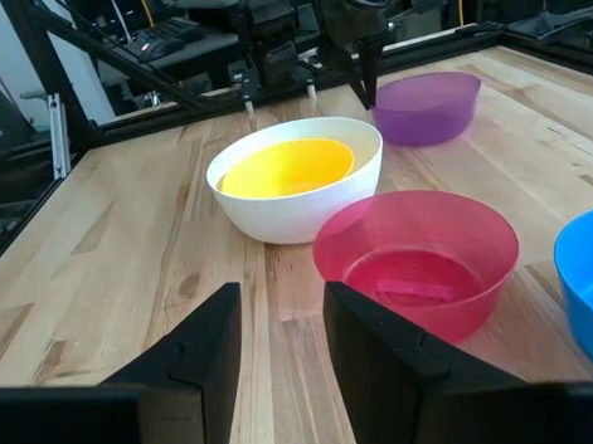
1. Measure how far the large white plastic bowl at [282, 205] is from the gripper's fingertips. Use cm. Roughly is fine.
Around 21 cm.
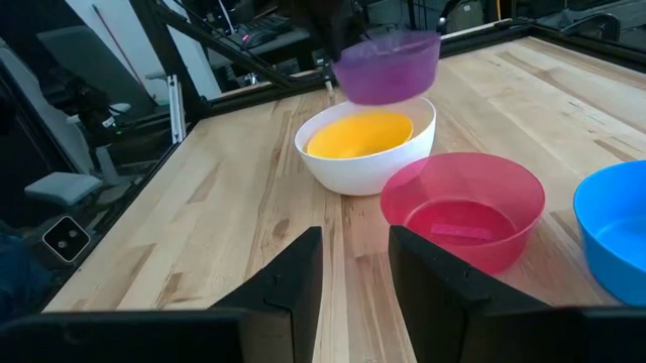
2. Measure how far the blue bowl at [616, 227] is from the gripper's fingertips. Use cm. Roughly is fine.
Around 24 cm.
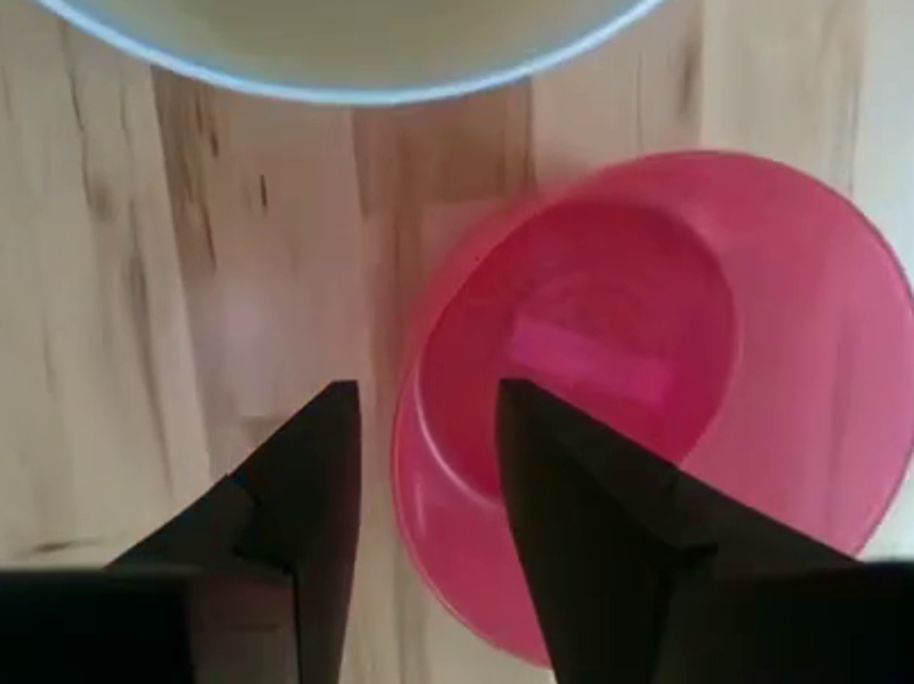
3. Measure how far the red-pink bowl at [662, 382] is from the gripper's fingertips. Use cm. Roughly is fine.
Around 10 cm.
